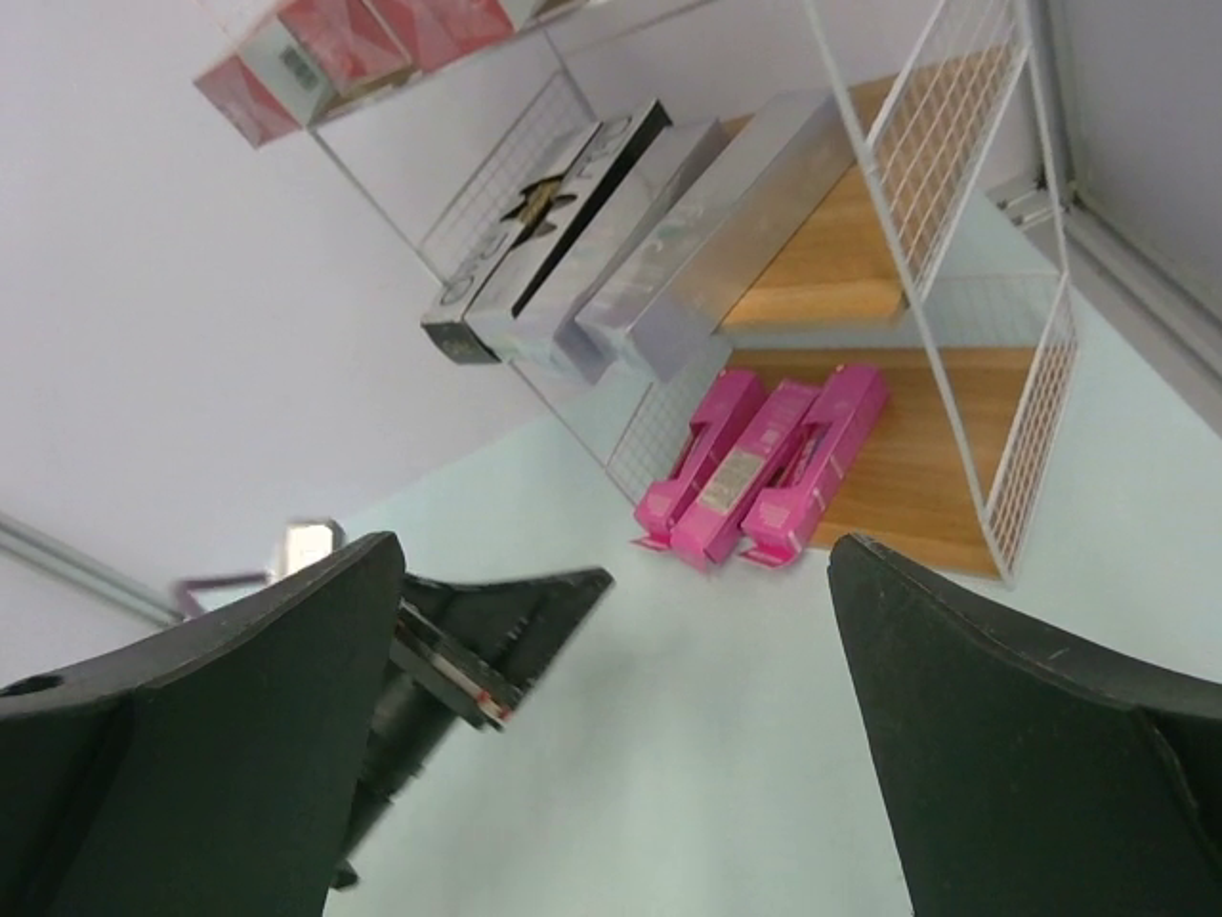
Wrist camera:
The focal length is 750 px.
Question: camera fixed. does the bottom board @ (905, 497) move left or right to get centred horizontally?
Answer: Left.

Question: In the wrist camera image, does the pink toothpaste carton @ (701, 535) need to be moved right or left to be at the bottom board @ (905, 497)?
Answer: Right.

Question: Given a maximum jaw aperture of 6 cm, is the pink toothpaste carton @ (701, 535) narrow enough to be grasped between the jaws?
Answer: Yes.

